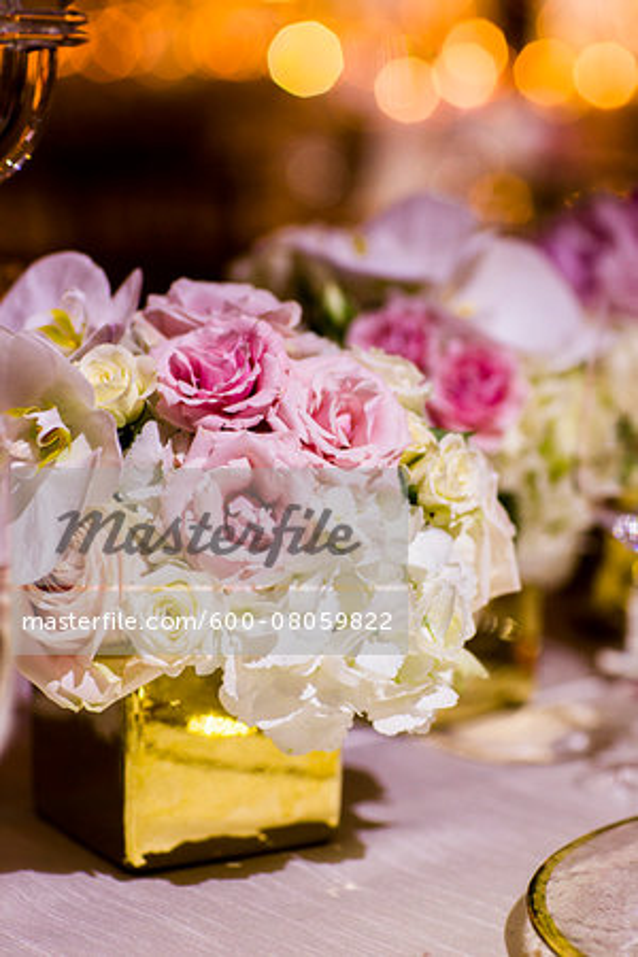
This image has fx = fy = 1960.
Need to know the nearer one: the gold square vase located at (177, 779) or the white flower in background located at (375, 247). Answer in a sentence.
Weighing the gold square vase located at (177, 779) against the white flower in background located at (375, 247) for camera distance, the nearer is the gold square vase.

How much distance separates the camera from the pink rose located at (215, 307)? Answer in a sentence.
Along the camera's viewing axis, the pink rose located at (215, 307) is 81.3 cm out.

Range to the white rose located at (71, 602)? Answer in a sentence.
The white rose located at (71, 602) lies at roughly 73.7 cm from the camera.

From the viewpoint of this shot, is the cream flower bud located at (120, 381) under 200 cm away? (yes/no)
Yes

